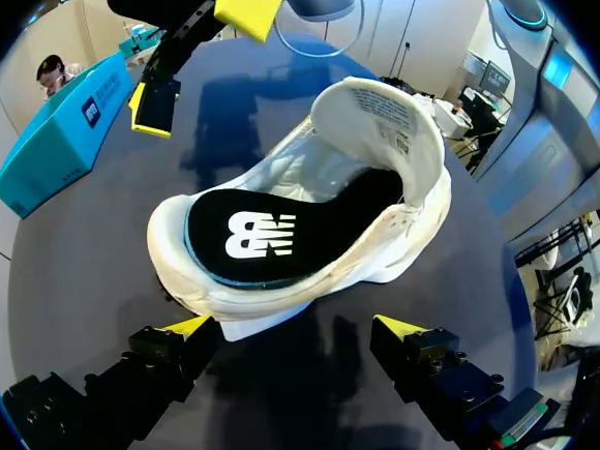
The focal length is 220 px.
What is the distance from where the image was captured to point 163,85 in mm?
102

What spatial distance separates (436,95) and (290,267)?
295.2 cm

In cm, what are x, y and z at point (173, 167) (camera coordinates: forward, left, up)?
(24.7, 16.6, 7.8)

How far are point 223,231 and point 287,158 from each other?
0.208 ft

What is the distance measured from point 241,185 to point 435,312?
0.22 m

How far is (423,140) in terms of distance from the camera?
0.08 m

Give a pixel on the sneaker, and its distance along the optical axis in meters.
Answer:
[380,139], 0.114 meters

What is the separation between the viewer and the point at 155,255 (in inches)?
3.16

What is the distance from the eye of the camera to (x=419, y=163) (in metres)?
0.09

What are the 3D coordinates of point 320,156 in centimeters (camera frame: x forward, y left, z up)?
(14.7, -1.4, 4.8)

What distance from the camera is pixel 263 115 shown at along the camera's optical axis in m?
0.31

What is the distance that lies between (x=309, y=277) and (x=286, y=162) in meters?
0.08

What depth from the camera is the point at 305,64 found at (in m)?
0.44

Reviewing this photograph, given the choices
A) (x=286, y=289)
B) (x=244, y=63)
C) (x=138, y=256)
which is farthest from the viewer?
(x=244, y=63)

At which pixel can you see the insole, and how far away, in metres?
(266, 231), 0.128 metres

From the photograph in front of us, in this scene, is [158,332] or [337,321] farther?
[337,321]

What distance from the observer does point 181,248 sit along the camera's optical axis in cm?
8.4

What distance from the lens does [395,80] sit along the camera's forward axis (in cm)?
176.9

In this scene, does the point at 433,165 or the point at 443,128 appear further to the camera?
the point at 443,128
